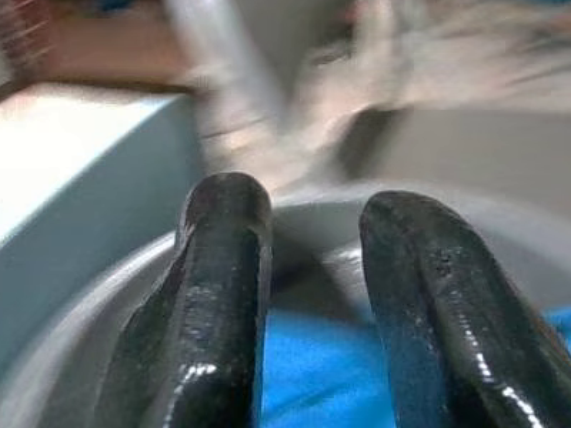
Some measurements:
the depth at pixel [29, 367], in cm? Approximately 30.1 centimeters
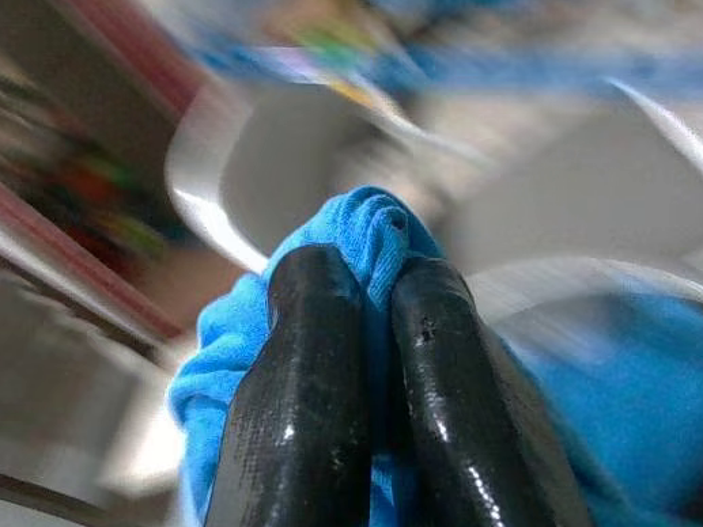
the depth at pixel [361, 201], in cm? Approximately 9.7 centimeters
